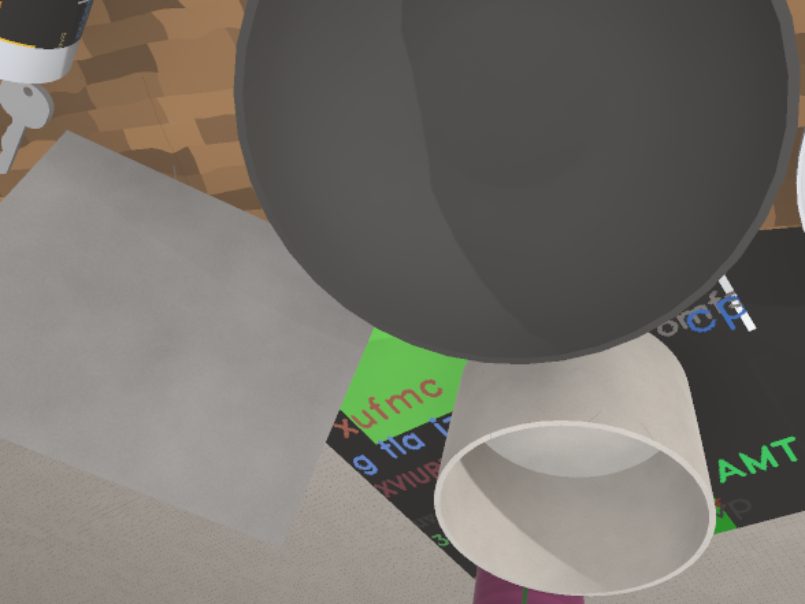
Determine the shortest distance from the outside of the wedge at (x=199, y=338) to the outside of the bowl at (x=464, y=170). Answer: 0.029m.
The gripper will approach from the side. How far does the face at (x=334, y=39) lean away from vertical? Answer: 47 deg.
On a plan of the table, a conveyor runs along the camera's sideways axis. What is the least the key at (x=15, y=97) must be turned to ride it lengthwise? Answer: 52 deg.
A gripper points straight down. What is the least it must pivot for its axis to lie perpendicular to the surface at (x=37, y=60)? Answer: 62 deg.
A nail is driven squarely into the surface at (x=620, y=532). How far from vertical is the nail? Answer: 89 deg.
